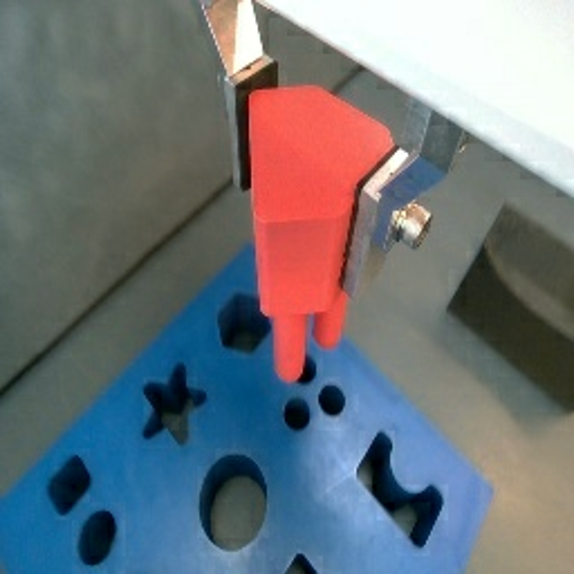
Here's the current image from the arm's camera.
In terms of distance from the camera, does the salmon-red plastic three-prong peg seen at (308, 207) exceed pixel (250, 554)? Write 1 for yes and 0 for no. 0
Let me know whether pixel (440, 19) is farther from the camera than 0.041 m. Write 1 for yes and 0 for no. 1
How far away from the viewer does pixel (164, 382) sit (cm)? Roughly 25.0 cm from the viewpoint.
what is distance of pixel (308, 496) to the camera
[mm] Somewhere near 221 mm.
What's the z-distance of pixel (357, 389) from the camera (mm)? Estimated at 252 mm.
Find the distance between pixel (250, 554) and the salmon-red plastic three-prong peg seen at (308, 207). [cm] That's roughly 16.8 cm.
